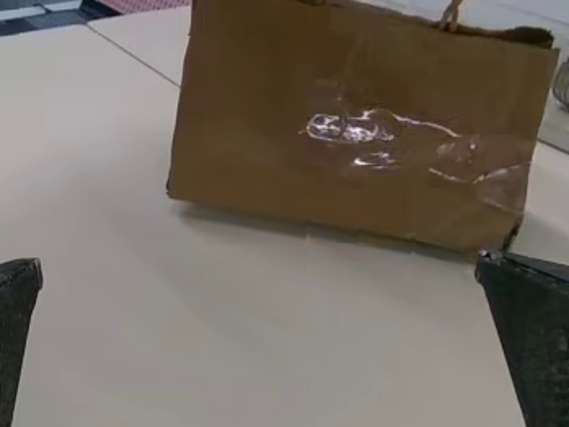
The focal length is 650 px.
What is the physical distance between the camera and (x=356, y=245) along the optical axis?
41.8 cm

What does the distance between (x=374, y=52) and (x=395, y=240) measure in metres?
0.119

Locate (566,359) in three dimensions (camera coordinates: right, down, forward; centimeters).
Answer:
(3.4, 1.8, 8.4)

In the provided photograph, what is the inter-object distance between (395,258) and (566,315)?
330mm

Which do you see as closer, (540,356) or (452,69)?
(540,356)

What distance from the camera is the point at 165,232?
0.403m

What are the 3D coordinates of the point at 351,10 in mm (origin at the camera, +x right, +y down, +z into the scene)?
(38, -120, 390)

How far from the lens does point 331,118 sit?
0.406 meters

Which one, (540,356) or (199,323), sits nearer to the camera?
(540,356)

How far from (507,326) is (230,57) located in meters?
0.332

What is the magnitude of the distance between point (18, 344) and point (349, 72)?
33.8 cm

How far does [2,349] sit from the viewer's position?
0.081 meters

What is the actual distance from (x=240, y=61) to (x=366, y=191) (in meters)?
0.113

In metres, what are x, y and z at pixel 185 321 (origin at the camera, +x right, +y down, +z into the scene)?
(-0.053, 0.058, 0.337)

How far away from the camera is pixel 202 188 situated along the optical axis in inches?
16.70

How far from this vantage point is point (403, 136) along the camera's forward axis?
40.2 cm

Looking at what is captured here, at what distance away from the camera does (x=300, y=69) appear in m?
0.404

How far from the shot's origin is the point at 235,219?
16.72 inches

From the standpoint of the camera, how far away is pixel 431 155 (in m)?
0.400

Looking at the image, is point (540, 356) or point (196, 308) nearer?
point (540, 356)

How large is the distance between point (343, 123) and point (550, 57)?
0.388 feet
